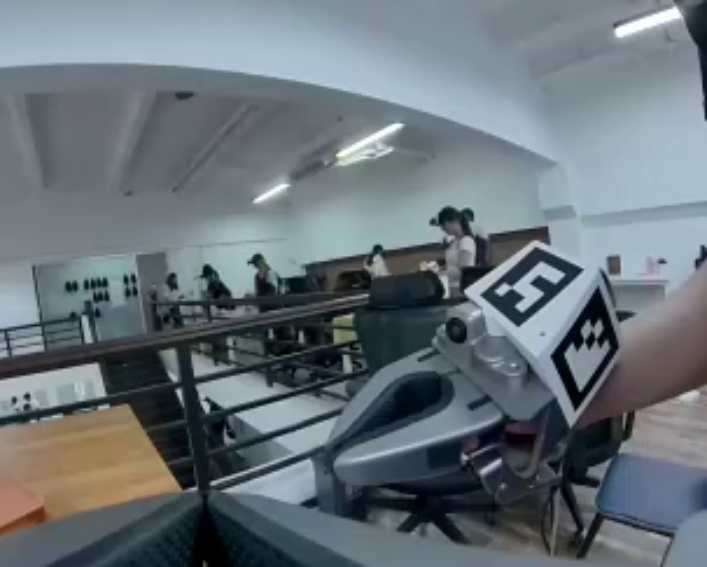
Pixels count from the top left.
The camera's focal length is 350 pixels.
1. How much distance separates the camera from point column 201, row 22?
1.70 m or so.
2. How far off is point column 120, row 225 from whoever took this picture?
The camera is 6.02 m from point column 120, row 225.
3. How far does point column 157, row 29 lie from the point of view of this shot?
Around 1.51 m.
